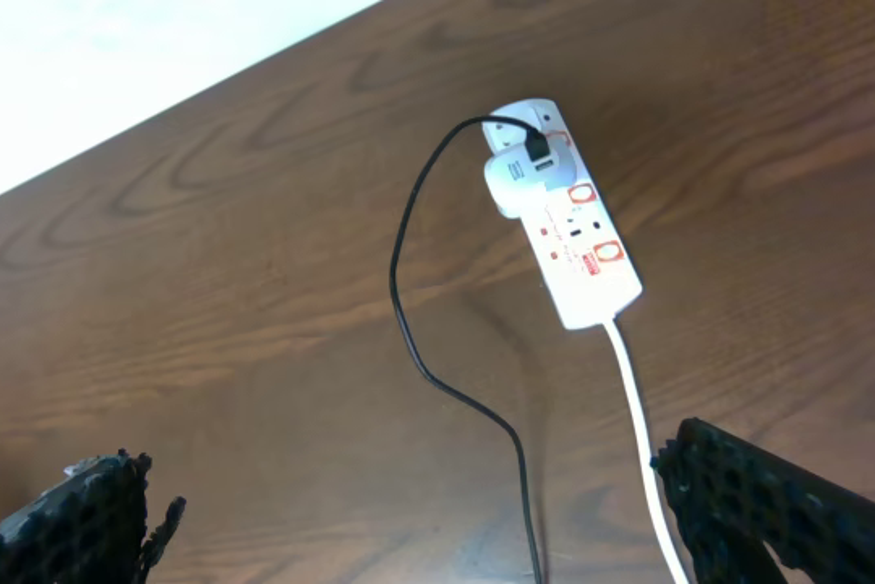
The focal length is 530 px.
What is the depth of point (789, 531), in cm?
6.3
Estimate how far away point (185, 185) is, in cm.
61.0
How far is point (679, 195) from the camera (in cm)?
43.1
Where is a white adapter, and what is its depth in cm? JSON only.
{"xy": [543, 188], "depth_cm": 40.8}
